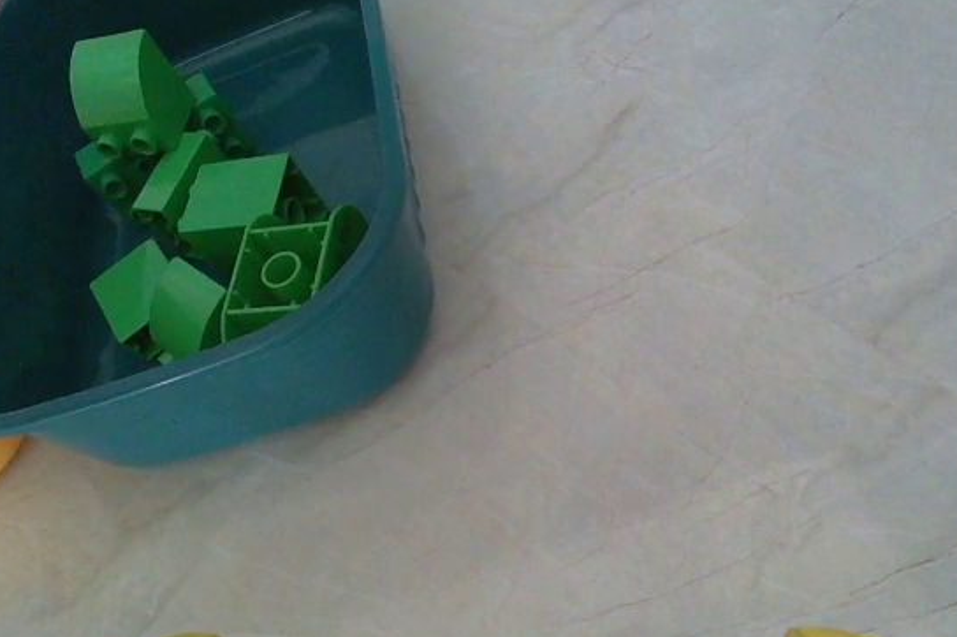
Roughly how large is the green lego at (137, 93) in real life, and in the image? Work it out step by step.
Physical size ≈ 4.0 cm
Endpoints: (75, 104), (186, 85)
Size in the image = √((186 - 75)² + (104 - 85)²) = 113 px
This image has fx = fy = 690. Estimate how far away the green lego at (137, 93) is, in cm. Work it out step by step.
Depth = focal length × physical size / size in the image = 690 × 4.0 / 113 = 24.4 cm
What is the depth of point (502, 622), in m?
0.195
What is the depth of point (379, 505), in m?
0.220
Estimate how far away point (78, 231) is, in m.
0.289
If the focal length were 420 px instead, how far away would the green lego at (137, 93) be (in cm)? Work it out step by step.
Depth = focal length × physical size / size in the image = 420 × 4.0 / 113 = 14.9 cm
